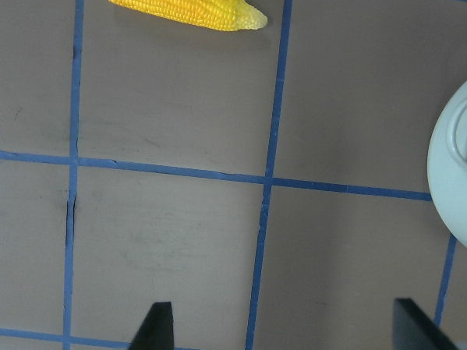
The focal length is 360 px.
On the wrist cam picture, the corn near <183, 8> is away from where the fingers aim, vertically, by 21 cm up.
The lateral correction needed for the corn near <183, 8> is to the left.
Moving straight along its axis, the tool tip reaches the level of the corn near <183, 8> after 24 cm.
